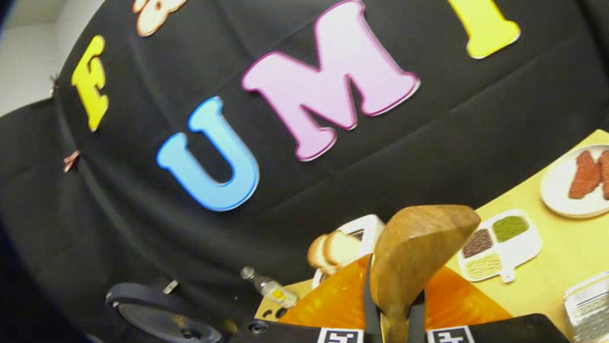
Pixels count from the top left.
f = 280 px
is point (365, 217) further away than 1 m from cam
Answer yes or no.
=> No.
Depth-wise, which is further back, point (404, 191) or point (232, 200)?
=> Point (232, 200).
closer to camera: point (313, 175) or point (301, 71)?
=> Point (301, 71).
In this picture, how far from the camera is point (582, 65)?
=> 0.424 m.
How far apart are point (301, 71) and point (313, 175) in real space, point to point?
=> 0.300 m.
how far between point (201, 130) and point (365, 217)
=> 0.531 m.
From the camera, how far is point (201, 130)?
=> 0.767 m.
Work out how far point (232, 200) is from point (404, 191).
=> 0.504 m.
